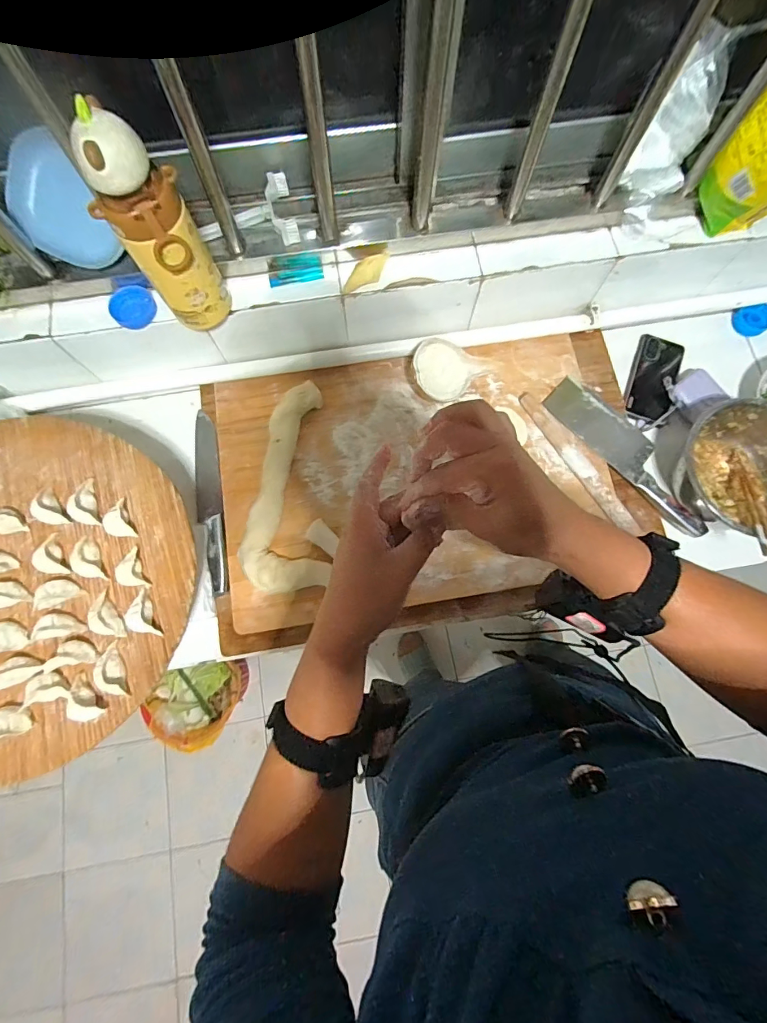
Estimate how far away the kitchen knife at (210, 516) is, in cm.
66.3
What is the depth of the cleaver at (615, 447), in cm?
68.1
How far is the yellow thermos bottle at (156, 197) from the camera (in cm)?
46.5
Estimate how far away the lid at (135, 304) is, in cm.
57.4
